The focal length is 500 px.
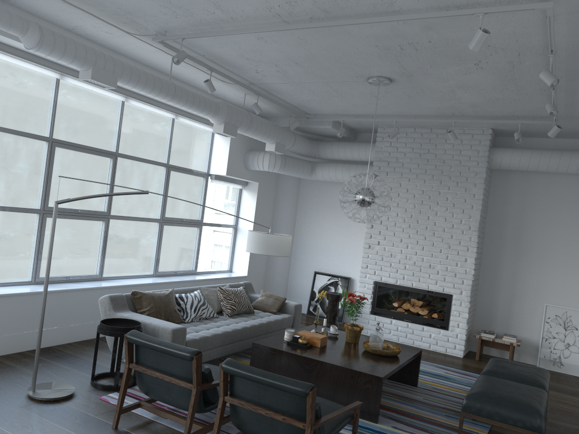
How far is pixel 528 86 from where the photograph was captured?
4.99 m

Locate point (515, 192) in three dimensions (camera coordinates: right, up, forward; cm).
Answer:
(331, 35, 732)

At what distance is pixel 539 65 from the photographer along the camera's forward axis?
172 inches

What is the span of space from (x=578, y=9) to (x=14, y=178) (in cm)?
1925

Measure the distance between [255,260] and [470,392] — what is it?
5.07 meters

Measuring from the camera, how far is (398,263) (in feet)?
24.6

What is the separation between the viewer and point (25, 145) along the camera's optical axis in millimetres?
18417

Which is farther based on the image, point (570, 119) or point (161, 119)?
point (161, 119)

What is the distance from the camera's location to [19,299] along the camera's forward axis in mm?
4878

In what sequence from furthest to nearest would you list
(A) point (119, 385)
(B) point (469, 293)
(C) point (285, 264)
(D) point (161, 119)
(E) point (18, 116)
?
(D) point (161, 119)
(E) point (18, 116)
(C) point (285, 264)
(B) point (469, 293)
(A) point (119, 385)

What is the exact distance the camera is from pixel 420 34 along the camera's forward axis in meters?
4.01

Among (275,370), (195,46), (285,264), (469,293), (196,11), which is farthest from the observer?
(285,264)

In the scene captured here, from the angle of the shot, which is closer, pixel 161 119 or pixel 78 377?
pixel 78 377

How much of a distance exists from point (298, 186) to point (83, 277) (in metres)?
4.21

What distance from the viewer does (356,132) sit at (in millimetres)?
8532

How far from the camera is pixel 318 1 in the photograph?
365 centimetres

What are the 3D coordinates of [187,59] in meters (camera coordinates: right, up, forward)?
(-1.12, 1.73, 5.49)

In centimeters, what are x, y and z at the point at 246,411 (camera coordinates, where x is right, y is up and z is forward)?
(-27, -123, 316)

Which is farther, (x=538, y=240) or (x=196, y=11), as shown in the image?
(x=538, y=240)

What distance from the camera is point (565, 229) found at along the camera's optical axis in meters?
6.99

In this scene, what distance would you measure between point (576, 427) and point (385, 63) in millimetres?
3909

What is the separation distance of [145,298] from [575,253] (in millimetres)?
5719

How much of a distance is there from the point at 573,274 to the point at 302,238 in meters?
4.23
